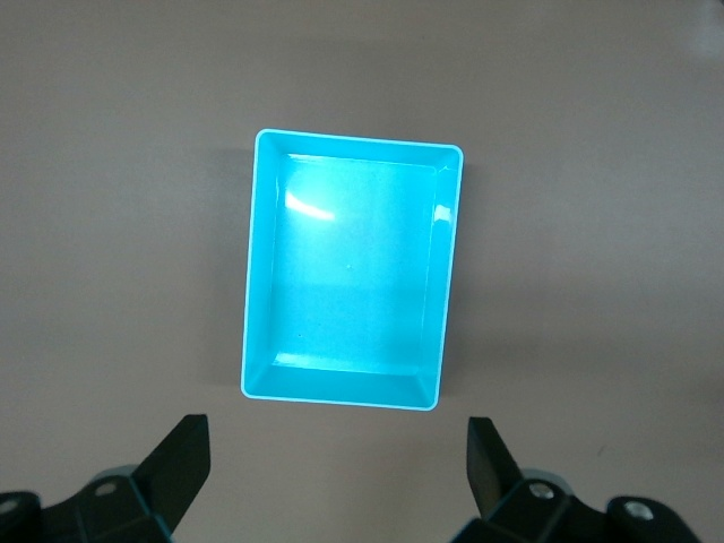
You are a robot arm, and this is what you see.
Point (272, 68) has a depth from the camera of 59 cm.
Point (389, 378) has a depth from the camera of 63 cm.
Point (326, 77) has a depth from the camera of 59 cm.
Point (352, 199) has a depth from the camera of 61 cm.
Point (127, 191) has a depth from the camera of 60 cm.
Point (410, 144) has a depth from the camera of 50 cm.
